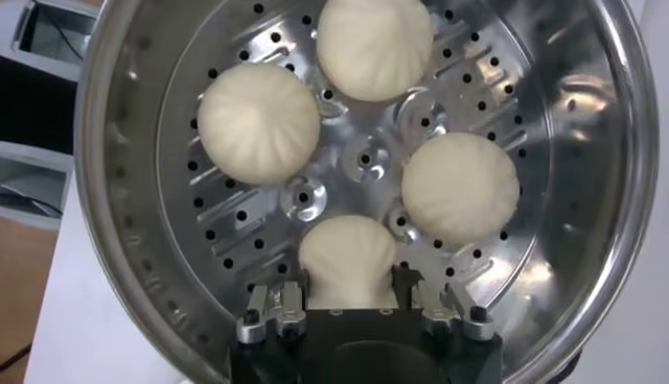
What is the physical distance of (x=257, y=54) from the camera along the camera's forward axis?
0.235 meters

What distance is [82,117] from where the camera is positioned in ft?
0.521

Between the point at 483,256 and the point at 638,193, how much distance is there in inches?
3.89

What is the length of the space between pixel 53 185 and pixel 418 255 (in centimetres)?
96.8

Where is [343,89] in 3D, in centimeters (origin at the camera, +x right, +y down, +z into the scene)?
(0.4, -7.1, 22.4)

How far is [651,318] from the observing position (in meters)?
0.378

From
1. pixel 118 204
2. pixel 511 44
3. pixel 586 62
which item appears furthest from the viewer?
pixel 511 44

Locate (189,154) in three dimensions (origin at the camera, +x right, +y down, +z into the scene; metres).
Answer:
(-0.100, -0.030, 0.232)

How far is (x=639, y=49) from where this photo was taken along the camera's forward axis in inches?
7.26

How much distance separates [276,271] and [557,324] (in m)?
0.174

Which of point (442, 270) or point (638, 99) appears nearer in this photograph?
point (638, 99)

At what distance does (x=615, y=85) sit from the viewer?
0.638 ft

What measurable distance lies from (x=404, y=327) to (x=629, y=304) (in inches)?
15.00

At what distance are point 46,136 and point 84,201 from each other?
81.1 centimetres

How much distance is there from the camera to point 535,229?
0.792 ft

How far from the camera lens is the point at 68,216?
37.3 cm

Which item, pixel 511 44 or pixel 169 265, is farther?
pixel 511 44

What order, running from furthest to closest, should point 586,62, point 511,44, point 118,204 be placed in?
point 511,44
point 586,62
point 118,204

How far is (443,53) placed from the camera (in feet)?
0.820

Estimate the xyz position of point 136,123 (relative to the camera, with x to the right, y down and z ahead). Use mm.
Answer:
(-116, -43, 198)

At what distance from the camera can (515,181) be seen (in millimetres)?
209

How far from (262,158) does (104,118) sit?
8.0 cm

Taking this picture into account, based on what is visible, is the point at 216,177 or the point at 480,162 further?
the point at 216,177
